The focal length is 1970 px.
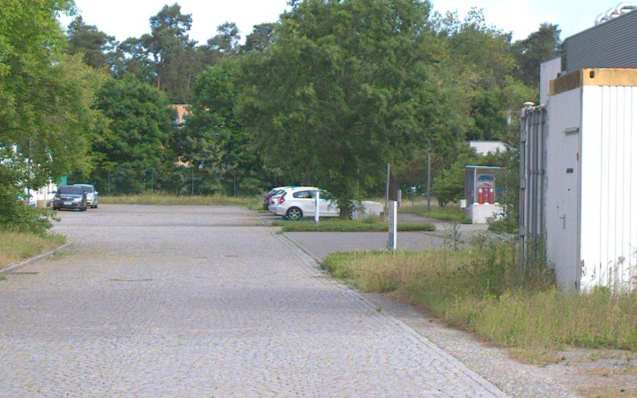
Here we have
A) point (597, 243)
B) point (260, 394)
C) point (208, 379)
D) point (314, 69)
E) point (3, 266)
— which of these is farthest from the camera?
point (314, 69)

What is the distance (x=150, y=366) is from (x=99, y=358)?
1.10 metres

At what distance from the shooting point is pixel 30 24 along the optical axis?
1601 inches

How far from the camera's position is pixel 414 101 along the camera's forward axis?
79571 mm

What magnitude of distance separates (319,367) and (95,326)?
5643 millimetres

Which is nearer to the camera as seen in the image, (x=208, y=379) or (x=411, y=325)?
(x=208, y=379)

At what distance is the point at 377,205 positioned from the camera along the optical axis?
77.5 m

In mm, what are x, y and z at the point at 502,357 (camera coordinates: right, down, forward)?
(1673, 1437, 17999)

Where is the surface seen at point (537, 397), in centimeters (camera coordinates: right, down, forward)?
(161, 145, 1451)

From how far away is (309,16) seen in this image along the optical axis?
255 ft

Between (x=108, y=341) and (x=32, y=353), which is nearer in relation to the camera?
(x=32, y=353)

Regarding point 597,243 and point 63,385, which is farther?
point 597,243

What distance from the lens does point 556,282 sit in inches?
927

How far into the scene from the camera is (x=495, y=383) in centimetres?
1554

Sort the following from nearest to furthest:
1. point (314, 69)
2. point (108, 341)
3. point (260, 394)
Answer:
point (260, 394)
point (108, 341)
point (314, 69)

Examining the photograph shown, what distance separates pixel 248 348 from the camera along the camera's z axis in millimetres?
18851

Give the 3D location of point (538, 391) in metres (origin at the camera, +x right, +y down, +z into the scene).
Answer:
(1.66, 1.45, 14.95)

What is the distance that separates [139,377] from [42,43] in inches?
1057

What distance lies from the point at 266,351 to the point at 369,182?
58.8 m

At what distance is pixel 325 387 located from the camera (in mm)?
15126

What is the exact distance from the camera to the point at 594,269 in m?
22.1

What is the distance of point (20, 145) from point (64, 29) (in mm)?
6722

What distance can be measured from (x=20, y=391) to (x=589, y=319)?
6954 millimetres
